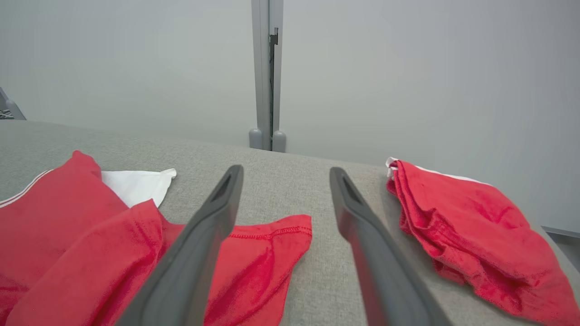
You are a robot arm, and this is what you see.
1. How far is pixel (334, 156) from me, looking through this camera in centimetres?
63.4 cm
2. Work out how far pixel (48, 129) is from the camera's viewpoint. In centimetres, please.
37.6 cm
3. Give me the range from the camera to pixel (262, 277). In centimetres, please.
16.8 cm
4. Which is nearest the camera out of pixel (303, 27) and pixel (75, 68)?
pixel (303, 27)
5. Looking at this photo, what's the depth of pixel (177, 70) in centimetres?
56.4 cm
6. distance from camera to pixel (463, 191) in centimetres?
24.5 cm
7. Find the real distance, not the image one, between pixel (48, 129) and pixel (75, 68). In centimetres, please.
37.4 cm
